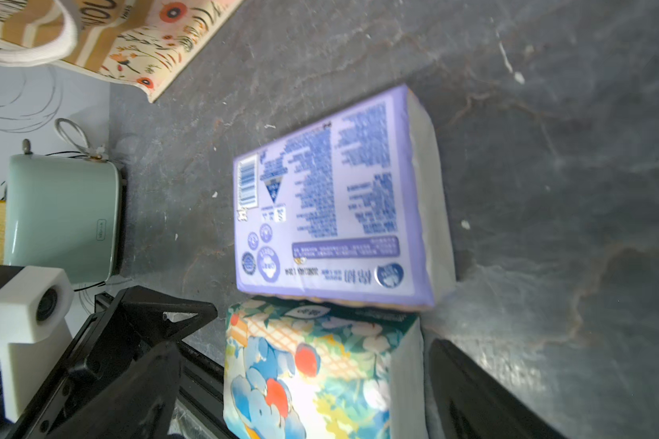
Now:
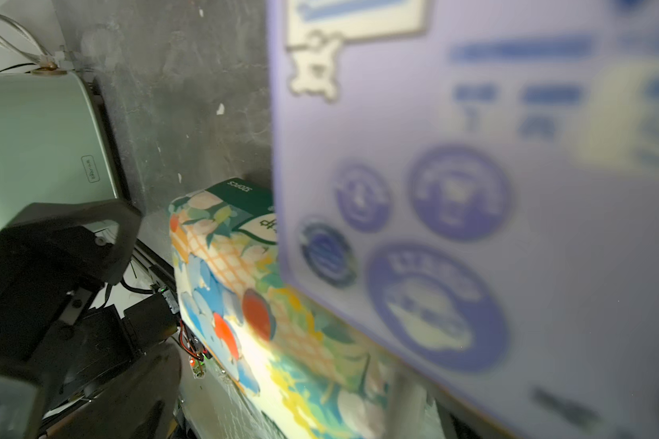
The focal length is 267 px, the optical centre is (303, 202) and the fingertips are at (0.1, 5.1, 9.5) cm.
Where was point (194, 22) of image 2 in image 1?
[210, 152]
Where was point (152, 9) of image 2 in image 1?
[187, 141]
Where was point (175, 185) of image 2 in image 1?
[171, 242]
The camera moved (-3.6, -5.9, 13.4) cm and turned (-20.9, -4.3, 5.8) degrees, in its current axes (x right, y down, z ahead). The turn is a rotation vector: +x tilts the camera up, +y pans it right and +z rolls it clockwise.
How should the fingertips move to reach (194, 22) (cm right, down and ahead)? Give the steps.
Same point in image 1: (210, 152)
Lens distortion: small, but non-square pixels can throw off triangulation
Estimated depth ≈ 17.4 cm
Right of the camera ≈ -7.1 cm
Down from the camera ≈ -11.0 cm
From the fingertips = (right, down, depth) − fingertips = (-7.1, -11.0, 17.4) − (0.1, 5.1, 9.5) = (-7.2, -16.1, 7.9) cm
Between the fingers? no
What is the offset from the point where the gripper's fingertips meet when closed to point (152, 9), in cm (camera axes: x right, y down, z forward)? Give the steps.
Same point in image 1: (187, 141)
Lens distortion: small, but non-square pixels can throw off triangulation
Estimated depth ≈ 20.8 cm
Right of the camera ≈ -11.8 cm
Down from the camera ≈ -14.1 cm
From the fingertips = (right, down, depth) − fingertips = (-11.8, -14.1, 20.8) − (0.1, 5.1, 9.5) = (-11.9, -19.2, 11.3) cm
Between the fingers? no
